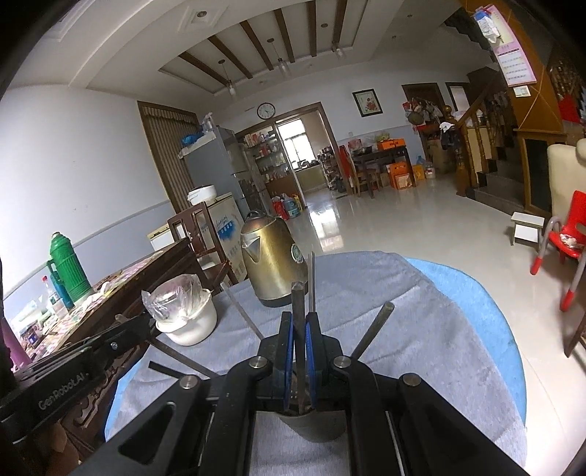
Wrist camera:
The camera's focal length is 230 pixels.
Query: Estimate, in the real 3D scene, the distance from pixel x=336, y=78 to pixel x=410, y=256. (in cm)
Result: 393.8 cm.
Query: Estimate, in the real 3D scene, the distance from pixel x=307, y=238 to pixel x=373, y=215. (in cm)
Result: 91.6 cm.
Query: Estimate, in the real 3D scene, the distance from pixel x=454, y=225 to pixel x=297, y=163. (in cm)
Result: 358.7 cm.
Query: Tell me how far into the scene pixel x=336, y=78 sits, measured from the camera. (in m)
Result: 3.357 m.
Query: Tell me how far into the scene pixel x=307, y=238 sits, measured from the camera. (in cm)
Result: 277.7 cm.
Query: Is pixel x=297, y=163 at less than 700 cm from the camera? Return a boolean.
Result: True
